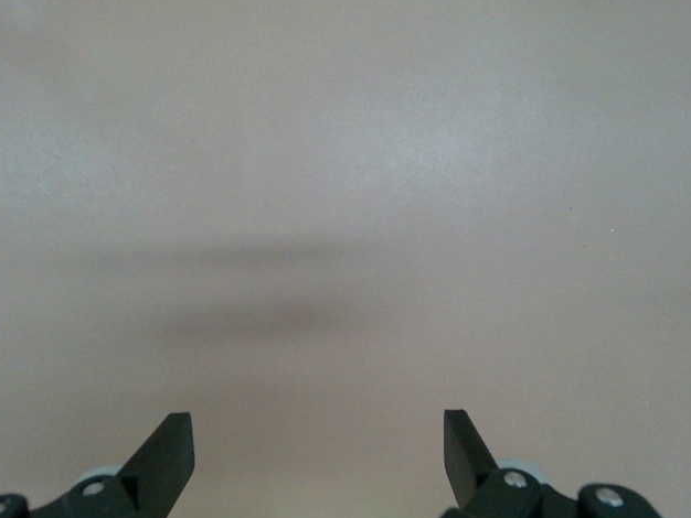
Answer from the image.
Checking: how far is the surface at (267, 360) from my camera right now? Measure in inches. A rough figure will do. Answer in a sentence.
Answer:
I'd say 24 inches.
Estimate how far from the lens the surface at (613, 486) is. Measure in inches. A rough figure will do. Tell me briefly.
Answer:
Depth: 4 inches.
Determine whether the surface at (235, 164) is positioned at a distance of less than 18 inches from the camera.
Answer:
no
What depth would a depth sensor at the camera report for the surface at (627, 432)? Measure in inches. A rough figure will do. Answer in a sentence.
Answer:
It's about 24 inches away.
Looking at this photo, what's the depth of the surface at (509, 201)? Measure in inches. A rough figure will do. Answer in a sentence.
Answer:
I'd say 22 inches.
